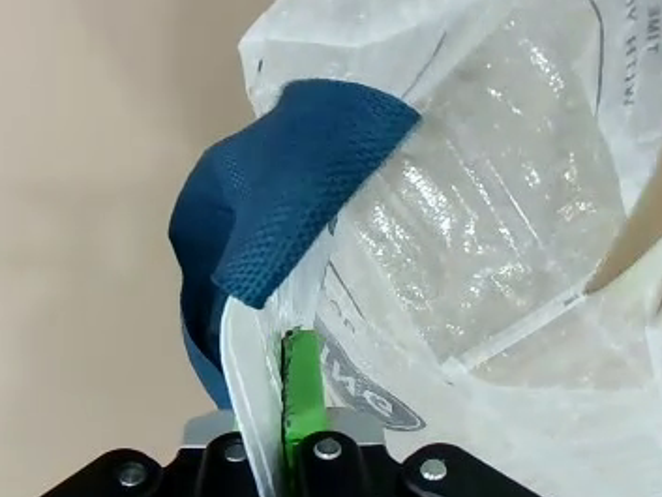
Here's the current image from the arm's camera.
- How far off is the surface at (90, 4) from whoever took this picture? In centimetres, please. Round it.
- I'd estimate 37 cm.
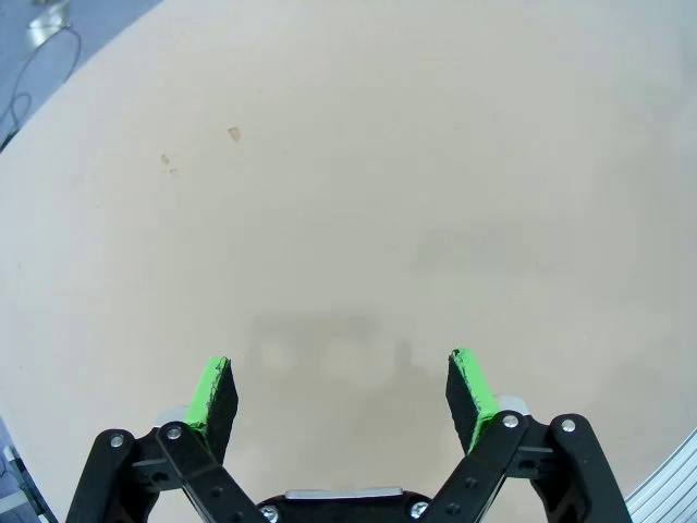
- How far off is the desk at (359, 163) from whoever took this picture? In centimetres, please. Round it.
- I'd estimate 27 cm.
